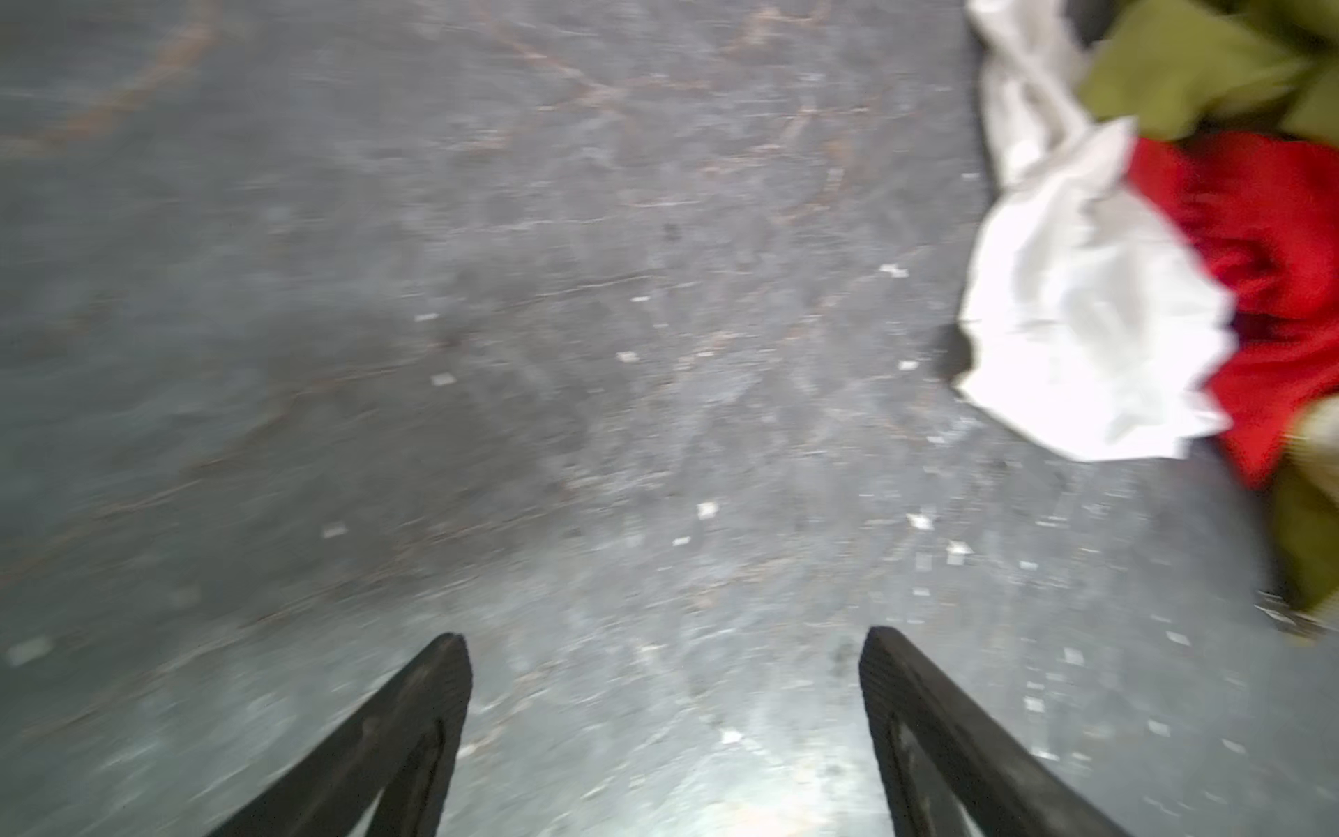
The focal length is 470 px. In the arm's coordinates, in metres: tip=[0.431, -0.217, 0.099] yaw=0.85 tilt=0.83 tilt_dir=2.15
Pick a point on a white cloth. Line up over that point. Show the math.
White cloth: at (1095, 315)
Spot straight below the gripper: (597, 626)
Gap right in the image: about 0.272 m
Gap up in the image: about 0.145 m
Image right, in the arm's axes = (cos(yaw), sin(yaw)) = (cos(0.85), sin(0.85)) = (0.660, 0.751)
Image up, in the arm's axes = (-sin(yaw), cos(yaw)) = (-0.751, 0.660)
Move = gap right * image right + gap up * image up = 0.272 * (0.660, 0.751) + 0.145 * (-0.751, 0.660) = (0.071, 0.300) m
Target = tip + move = (0.431, -0.217) + (0.071, 0.300) = (0.502, 0.083) m
Length of the move = sqrt(0.071^2 + 0.300^2) = 0.308 m
Lined up before the move (within 0.02 m)? 0.308 >= 0.02, so no
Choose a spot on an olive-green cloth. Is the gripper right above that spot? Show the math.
Olive-green cloth: at (1192, 62)
Spot straight below the gripper: (597, 626)
Gap right in the image: about 0.318 m
Gap up in the image: about 0.275 m
Image right, in the arm's axes = (cos(yaw), sin(yaw)) = (cos(0.85), sin(0.85)) = (0.660, 0.751)
Image up, in the arm's axes = (-sin(yaw), cos(yaw)) = (-0.751, 0.660)
Move = gap right * image right + gap up * image up = 0.318 * (0.660, 0.751) + 0.275 * (-0.751, 0.660) = (0.003, 0.420) m
Target = tip + move = (0.431, -0.217) + (0.003, 0.420) = (0.434, 0.203) m
Length of the move = sqrt(0.003^2 + 0.420^2) = 0.420 m
Lined up (within 0.02 m)? 0.420 >= 0.02, so no
